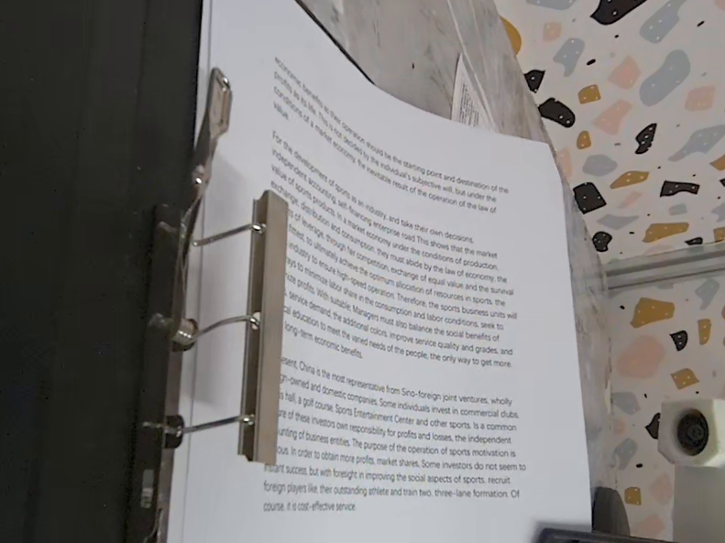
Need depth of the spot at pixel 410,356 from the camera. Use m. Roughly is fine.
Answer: Depth: 0.26 m.
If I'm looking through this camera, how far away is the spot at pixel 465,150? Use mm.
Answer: Maybe 336 mm.
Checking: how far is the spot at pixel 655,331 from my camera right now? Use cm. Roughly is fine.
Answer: Roughly 84 cm from the viewpoint.
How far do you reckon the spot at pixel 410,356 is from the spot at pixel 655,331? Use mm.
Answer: That's roughly 684 mm.
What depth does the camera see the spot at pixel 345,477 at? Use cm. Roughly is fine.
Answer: I'd estimate 21 cm.
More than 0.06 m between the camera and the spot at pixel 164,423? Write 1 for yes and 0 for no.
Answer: 1
